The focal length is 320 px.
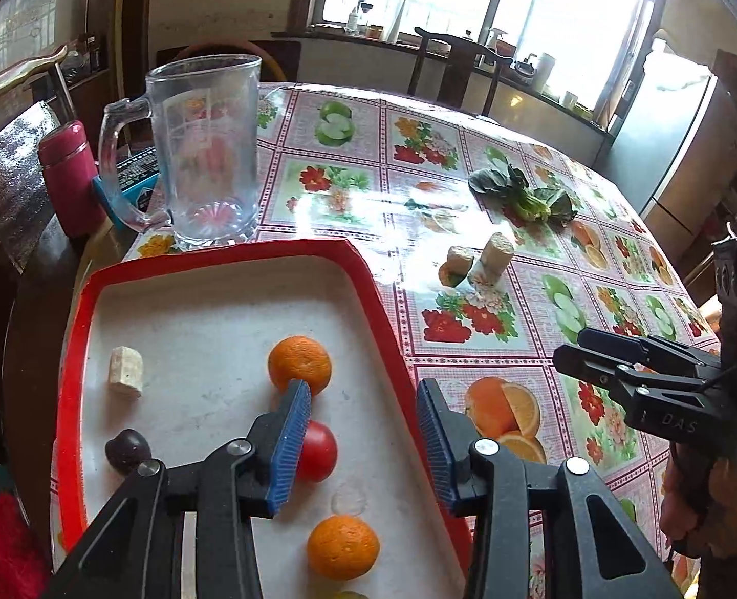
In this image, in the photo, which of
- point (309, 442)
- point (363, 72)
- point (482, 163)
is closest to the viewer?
point (309, 442)

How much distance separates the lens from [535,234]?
0.35m

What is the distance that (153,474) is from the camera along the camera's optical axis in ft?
0.19

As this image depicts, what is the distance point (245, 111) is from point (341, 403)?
0.649 ft

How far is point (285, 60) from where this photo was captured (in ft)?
3.81

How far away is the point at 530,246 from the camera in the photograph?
0.33 metres

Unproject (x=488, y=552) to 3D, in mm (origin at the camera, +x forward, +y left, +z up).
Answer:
(42, -23, -48)

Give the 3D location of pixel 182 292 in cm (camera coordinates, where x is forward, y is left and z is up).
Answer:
(19.6, 13.1, 0.6)

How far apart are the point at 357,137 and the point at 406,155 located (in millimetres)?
65

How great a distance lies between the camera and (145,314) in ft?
0.59

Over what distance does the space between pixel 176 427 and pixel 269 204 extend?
218mm

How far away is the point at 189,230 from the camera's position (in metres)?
0.21

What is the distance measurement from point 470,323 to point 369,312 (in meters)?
0.09

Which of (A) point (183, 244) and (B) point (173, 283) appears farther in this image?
(A) point (183, 244)

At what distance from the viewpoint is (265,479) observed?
6.8 centimetres

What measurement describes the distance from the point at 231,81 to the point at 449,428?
21.1 centimetres

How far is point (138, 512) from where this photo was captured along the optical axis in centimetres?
4.5

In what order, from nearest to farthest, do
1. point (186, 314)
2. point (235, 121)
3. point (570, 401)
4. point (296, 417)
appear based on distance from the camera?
point (296, 417), point (235, 121), point (186, 314), point (570, 401)

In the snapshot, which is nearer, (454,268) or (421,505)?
(421,505)

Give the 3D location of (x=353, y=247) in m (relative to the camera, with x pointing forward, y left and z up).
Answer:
(0.222, 0.011, 0.037)

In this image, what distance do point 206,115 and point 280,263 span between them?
0.12m

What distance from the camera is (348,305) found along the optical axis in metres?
0.22

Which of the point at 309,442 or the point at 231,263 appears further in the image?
the point at 231,263
